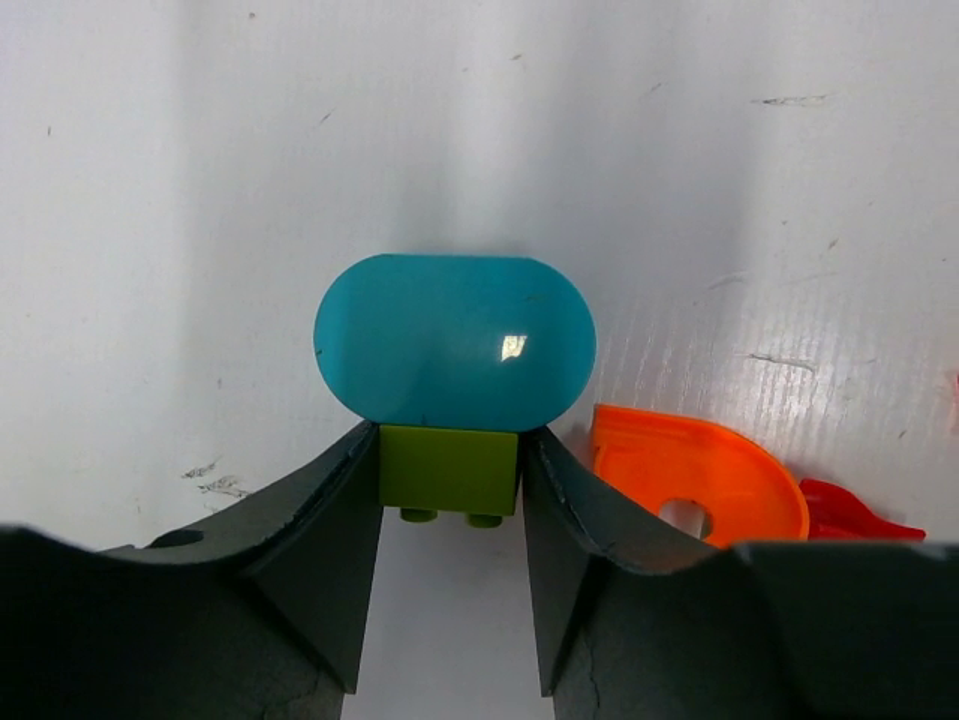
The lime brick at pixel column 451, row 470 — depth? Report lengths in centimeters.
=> 13 centimeters
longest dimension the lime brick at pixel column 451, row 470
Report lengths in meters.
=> 0.03 meters
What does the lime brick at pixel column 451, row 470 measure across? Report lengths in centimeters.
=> 2 centimeters
